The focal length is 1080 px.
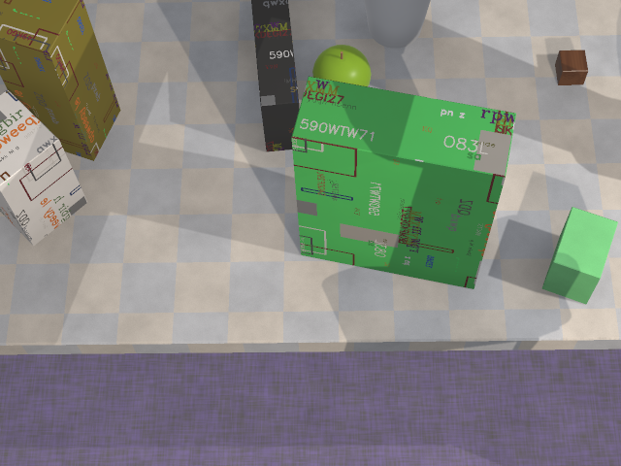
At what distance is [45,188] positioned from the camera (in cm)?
101.7

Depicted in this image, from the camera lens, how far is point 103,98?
1084 mm

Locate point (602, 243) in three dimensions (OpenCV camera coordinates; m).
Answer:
(0.266, 0.009, 0.987)

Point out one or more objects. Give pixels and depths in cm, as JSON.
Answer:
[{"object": "box", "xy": [54, 69], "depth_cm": 96.4}, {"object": "cube", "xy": [571, 67], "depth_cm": 111.5}]

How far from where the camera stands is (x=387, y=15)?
1102mm

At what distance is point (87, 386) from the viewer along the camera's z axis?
1.95 metres

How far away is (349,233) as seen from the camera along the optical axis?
990 mm

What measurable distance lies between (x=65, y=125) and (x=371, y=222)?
32.4 cm

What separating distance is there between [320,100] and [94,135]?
31.5 centimetres

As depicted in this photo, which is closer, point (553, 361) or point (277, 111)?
point (277, 111)

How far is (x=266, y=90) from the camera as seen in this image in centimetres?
103.9

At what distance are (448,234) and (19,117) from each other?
403 millimetres

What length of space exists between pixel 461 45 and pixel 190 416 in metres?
0.99

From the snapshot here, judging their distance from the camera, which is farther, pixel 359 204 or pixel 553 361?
pixel 553 361

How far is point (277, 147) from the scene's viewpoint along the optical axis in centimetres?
110.4

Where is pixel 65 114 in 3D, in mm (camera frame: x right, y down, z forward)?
(-234, -114, 1038)

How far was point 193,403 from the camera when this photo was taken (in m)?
1.93
